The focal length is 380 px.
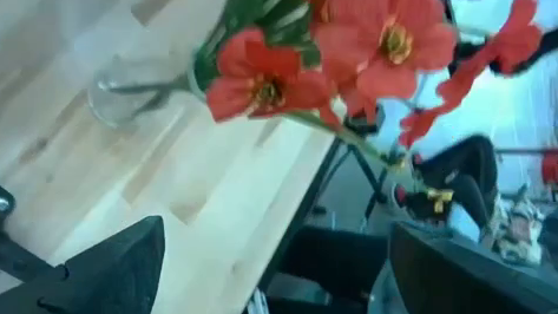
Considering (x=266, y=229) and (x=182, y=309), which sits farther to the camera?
(x=266, y=229)

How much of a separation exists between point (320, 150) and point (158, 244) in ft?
1.679

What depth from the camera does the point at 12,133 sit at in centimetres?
28.5

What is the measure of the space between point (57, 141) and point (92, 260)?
285 millimetres

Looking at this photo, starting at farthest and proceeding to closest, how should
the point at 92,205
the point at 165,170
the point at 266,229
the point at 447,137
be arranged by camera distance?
the point at 447,137
the point at 266,229
the point at 165,170
the point at 92,205

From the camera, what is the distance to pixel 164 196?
393mm

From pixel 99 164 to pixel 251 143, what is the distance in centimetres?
19.8

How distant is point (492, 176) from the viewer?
2574mm

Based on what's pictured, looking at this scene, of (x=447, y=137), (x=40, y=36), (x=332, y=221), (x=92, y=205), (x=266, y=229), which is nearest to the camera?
(x=40, y=36)

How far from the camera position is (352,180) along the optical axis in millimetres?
2403

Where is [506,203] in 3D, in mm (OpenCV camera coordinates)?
(1662, 346, 2920)

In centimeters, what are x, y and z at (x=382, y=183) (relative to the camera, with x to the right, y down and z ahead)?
(72.0, 18.9, 273.9)

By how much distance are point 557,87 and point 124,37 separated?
5.349 m

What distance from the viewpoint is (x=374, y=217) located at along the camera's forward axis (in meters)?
2.645

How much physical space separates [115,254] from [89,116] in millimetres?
294

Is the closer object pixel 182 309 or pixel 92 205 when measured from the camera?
pixel 92 205

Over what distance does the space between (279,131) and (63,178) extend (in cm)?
28.6

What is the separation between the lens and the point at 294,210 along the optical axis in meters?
0.557

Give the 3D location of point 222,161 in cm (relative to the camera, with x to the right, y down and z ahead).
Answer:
(-6.8, 0.5, 45.2)

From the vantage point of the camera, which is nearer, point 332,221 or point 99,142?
point 99,142

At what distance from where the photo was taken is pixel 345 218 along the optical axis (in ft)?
7.709

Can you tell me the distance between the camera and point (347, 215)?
237.3 cm

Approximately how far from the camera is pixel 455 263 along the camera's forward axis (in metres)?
0.081
